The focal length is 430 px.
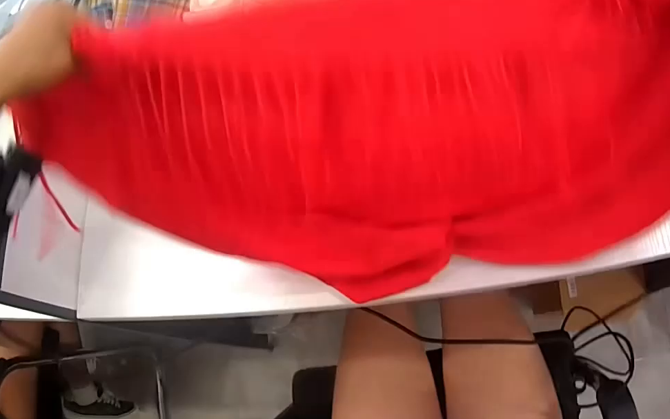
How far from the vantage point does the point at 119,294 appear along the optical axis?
45.8 centimetres

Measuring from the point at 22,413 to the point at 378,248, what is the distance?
2.688ft

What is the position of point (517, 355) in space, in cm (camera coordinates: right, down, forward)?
(24.8, 19.9, 51.7)

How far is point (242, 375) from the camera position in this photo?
1099mm

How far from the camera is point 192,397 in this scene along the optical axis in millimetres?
1096

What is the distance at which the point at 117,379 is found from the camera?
222.7 cm

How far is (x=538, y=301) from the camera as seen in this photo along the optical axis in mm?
856

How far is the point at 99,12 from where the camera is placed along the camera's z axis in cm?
45.5

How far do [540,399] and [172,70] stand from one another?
22.04 inches

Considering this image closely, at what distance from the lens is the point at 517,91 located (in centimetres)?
25.3

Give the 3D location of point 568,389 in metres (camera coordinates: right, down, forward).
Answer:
(0.356, 0.274, 0.536)

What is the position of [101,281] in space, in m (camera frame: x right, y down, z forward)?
(-0.292, 0.089, 0.467)

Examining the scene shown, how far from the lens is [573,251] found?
34.6cm

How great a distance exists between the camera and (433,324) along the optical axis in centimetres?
62.3

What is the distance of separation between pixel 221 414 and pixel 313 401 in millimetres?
634
